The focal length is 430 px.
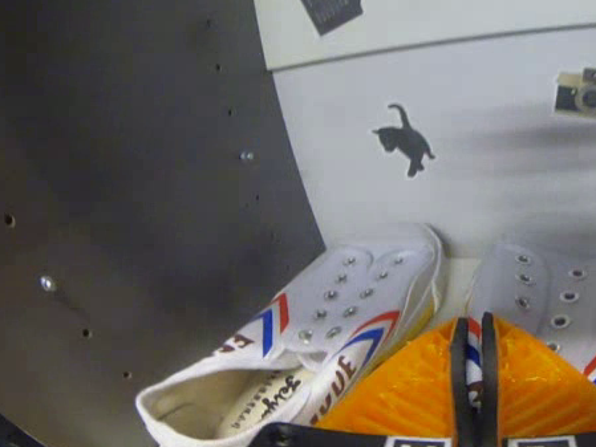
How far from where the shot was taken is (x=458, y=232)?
27.3cm

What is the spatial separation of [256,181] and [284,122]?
0.06m

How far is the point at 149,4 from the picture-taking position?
0.634ft

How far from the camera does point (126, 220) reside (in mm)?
195

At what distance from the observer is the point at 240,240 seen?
26.3 centimetres

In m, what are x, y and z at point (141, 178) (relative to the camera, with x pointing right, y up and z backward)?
(-0.078, 0.020, -0.203)

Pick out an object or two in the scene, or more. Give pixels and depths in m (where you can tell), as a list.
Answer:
- shoe cabinet [61, 88]
- shoes [367, 320]: 0.196 m

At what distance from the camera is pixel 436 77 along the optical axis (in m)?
0.22

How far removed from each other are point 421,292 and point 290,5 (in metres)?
0.21

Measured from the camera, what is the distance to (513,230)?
252 mm

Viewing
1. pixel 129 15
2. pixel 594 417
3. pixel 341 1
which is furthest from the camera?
pixel 341 1

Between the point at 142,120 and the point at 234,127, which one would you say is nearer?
the point at 142,120

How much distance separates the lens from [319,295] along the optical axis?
0.761 feet

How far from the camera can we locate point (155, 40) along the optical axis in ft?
0.66

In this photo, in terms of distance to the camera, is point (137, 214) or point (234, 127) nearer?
point (137, 214)

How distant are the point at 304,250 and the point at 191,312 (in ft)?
0.39

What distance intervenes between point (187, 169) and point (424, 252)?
143 millimetres

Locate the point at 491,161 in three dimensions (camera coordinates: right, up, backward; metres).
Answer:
(0.113, 0.041, -0.234)
